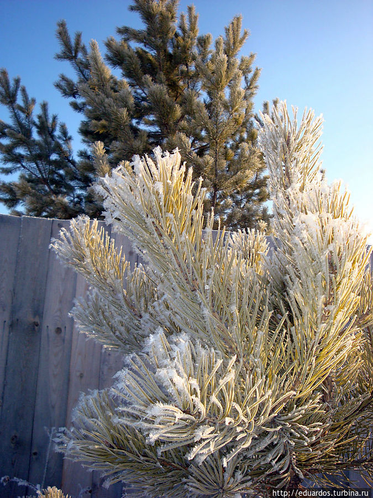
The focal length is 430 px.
[INFO] the vertical fence plank at column 53, row 370 width (real): 0.13 metres
[INFO] the vertical fence plank at column 53, row 370 observed depth: 1.91 metres
